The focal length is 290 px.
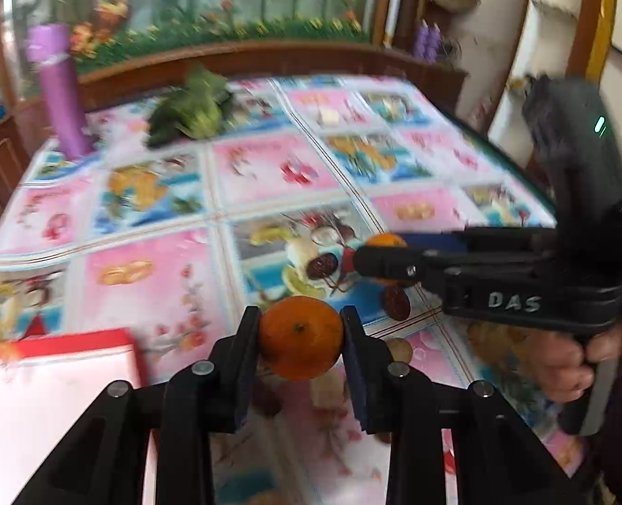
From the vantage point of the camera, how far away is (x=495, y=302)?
0.090m

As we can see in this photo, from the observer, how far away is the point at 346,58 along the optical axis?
3.777ft

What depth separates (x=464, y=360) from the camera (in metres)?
0.190

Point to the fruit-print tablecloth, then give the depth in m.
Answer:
(171, 290), 0.203 m

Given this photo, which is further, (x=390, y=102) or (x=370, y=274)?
(x=390, y=102)

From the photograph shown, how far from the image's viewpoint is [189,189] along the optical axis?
281mm

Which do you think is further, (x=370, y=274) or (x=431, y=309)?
(x=431, y=309)

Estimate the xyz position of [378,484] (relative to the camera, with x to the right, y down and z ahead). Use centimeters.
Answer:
(4.3, 14.2, 12.9)

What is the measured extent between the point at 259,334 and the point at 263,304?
0.102 m

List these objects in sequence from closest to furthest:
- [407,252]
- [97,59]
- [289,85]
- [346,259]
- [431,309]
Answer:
[407,252] → [431,309] → [346,259] → [289,85] → [97,59]

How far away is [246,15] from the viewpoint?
2.986ft

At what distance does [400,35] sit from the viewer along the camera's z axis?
1.252m

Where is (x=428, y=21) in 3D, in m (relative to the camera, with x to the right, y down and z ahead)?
(0.671, -1.261, 1.104)

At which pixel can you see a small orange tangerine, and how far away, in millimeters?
(300, 344), 101 millimeters

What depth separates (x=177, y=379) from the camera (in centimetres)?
7.1

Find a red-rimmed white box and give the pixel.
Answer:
[31,384]

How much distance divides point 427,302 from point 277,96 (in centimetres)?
42.0

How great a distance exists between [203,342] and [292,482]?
11.0cm

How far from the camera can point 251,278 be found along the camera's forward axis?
22.1 cm

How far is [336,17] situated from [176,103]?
1.272 m
